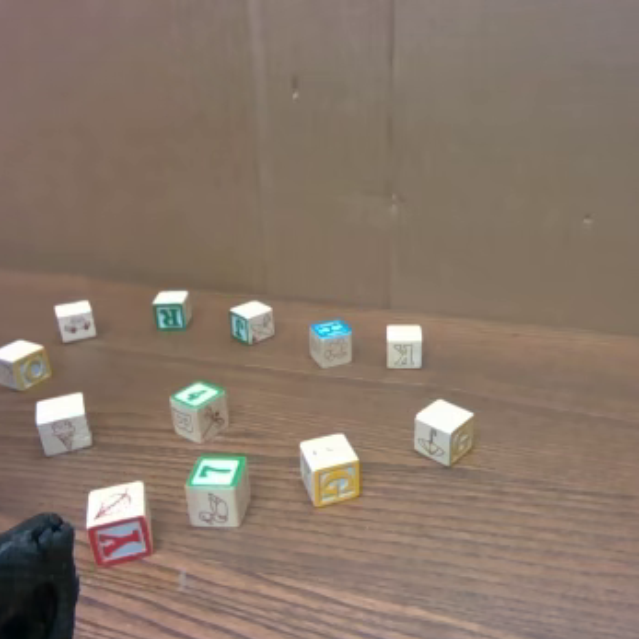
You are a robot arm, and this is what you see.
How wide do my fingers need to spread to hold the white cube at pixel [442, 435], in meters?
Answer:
roughly 0.042 meters
